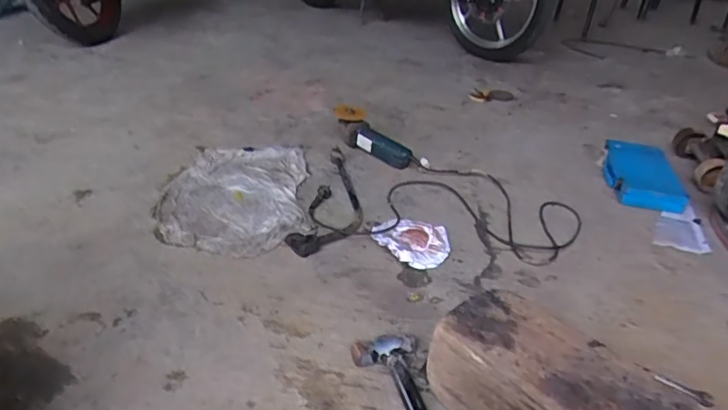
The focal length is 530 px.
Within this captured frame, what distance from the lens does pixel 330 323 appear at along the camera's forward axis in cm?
94.3

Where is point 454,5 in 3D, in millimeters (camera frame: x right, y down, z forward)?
(452, -996, 2637)

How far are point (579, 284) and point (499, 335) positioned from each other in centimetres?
44.2

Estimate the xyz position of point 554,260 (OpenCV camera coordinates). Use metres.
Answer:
(0.415, 0.122, 1.151)

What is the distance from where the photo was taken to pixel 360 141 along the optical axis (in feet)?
5.084

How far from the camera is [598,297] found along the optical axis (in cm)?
105.1

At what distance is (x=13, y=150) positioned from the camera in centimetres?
146.4

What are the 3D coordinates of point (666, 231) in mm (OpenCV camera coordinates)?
(759, 66, 1327)

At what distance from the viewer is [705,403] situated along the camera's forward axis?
2.748ft

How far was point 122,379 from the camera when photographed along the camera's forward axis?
81.6 cm

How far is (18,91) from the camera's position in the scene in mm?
1876

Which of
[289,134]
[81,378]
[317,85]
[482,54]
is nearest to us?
[81,378]

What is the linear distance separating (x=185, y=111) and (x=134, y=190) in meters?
0.560

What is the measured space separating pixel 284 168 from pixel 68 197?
53.5 cm

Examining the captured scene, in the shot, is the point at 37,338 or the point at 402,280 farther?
the point at 402,280

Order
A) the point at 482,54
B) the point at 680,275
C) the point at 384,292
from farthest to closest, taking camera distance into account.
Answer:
the point at 482,54 → the point at 680,275 → the point at 384,292

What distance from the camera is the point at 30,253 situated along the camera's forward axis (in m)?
1.078

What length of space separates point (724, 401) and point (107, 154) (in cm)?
151.2

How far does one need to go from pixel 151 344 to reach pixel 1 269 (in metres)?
0.397

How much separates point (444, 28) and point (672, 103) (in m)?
1.139

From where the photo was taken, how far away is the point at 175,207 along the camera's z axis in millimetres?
1259

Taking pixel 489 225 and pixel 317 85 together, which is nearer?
pixel 489 225
